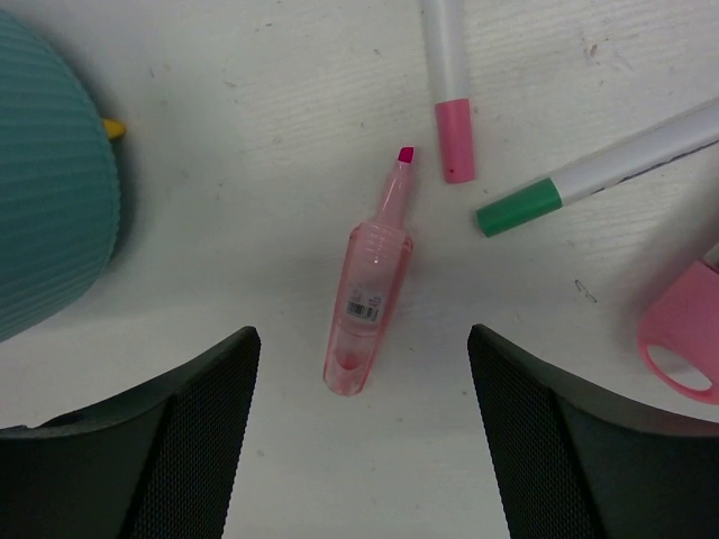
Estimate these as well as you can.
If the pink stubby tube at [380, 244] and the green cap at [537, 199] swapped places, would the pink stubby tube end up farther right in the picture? Yes.
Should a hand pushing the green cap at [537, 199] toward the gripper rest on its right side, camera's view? Yes.
